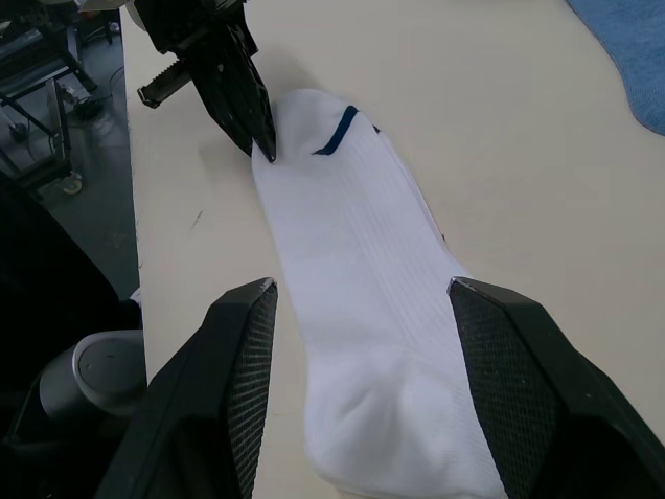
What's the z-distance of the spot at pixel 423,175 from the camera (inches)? 9.0 in
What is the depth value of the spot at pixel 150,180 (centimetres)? 30.1 cm
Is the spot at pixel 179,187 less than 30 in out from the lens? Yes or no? Yes
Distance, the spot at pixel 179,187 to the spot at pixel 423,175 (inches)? 6.6 in
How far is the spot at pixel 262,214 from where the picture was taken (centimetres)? 24.6 cm
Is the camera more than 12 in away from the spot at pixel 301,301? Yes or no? No
